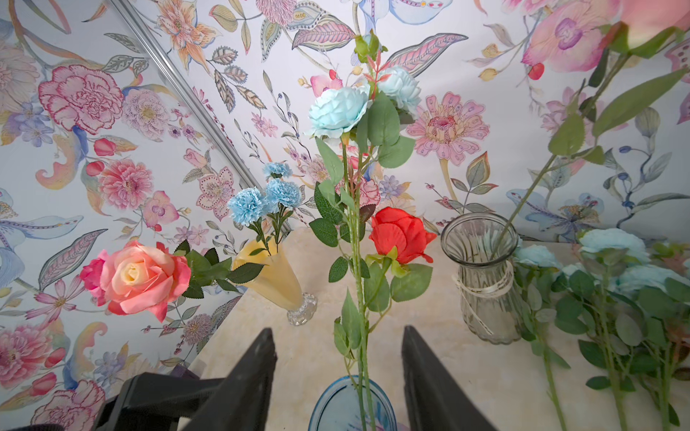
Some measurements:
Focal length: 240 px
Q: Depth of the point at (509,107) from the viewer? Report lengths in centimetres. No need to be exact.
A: 41
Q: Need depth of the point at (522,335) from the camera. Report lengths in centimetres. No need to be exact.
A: 43
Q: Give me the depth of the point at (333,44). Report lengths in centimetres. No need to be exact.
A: 47
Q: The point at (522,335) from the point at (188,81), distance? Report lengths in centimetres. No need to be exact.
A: 105
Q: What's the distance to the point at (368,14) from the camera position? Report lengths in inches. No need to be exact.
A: 16
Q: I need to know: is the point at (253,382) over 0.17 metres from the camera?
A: No.
